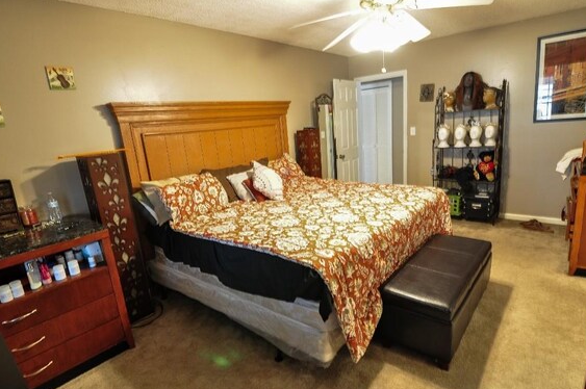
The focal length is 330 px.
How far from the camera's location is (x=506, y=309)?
226 centimetres

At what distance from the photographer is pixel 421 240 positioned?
250cm

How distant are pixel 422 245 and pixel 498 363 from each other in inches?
35.4

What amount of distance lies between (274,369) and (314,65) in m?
3.81

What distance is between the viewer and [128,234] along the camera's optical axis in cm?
244

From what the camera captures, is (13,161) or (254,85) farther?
(254,85)

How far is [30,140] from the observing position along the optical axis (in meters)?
2.30

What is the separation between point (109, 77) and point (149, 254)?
148 cm

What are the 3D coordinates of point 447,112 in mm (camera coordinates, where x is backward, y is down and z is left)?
(-4298, -1083, -2046)

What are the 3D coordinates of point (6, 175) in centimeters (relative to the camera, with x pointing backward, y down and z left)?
(-221, -13, 190)

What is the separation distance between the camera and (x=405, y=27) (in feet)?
7.30

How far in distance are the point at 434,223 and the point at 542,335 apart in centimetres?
104

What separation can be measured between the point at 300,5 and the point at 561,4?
2.61 m

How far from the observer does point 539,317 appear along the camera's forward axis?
214 cm

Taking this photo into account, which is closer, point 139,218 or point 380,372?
point 380,372

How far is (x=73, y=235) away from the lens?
1947 mm

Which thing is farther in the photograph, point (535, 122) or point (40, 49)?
point (535, 122)

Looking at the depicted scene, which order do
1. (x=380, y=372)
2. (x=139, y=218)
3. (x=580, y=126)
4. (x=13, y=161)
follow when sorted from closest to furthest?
(x=380, y=372), (x=13, y=161), (x=139, y=218), (x=580, y=126)

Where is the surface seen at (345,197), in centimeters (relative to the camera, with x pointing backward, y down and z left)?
(-290, 2, -47)

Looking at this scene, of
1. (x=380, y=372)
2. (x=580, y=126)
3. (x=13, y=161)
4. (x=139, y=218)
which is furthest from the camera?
(x=580, y=126)

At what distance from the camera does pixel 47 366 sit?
6.08 ft

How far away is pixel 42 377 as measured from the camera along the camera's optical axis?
1.84 meters

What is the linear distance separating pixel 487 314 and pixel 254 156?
267cm
